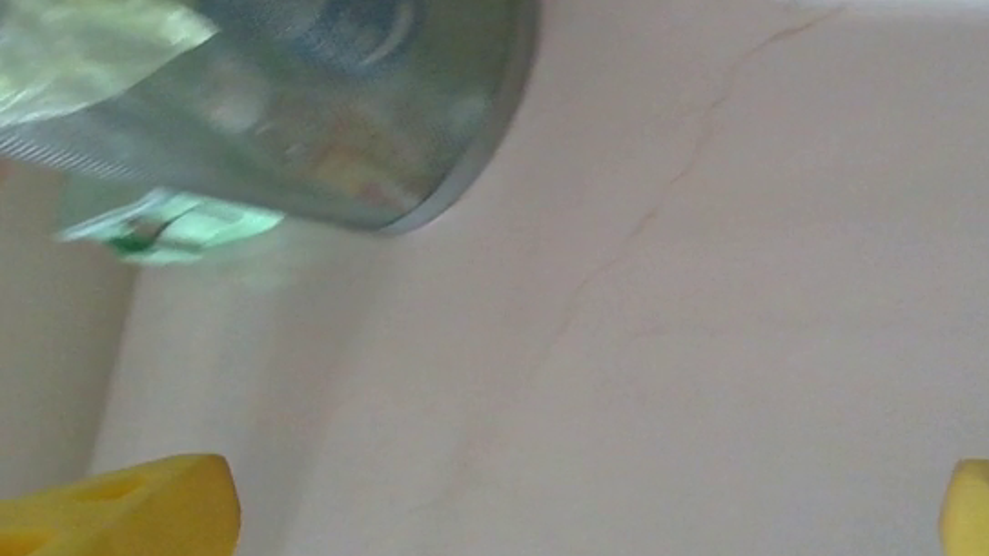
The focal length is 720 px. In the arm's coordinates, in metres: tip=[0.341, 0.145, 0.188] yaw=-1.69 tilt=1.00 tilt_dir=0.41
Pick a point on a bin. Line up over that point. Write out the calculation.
Bin: at (365, 37)
Going straight down, the gripper lands at: (934, 495)
Offset right in the picture ≈ -0.182 m
Offset up in the picture ≈ 0.191 m
Picture right, in the arm's axes = (cos(yaw), sin(yaw)) = (cos(-1.69), sin(-1.69)) = (-0.119, -0.993)
Picture up, in the arm's axes = (-sin(yaw), cos(yaw)) = (0.993, -0.119)
Move = offset right × picture right + offset up × picture up = -0.182 × (-0.119, -0.993) + 0.191 × (0.993, -0.119) = (0.211, 0.158) m
Goal = tip + move = (0.341, 0.145) + (0.211, 0.158) = (0.552, 0.303) m
Distance to move = √(0.211² + 0.158²) = 0.264 m
Lined up already (within 0.02 m)? 0.264 ≥ 0.02, so no
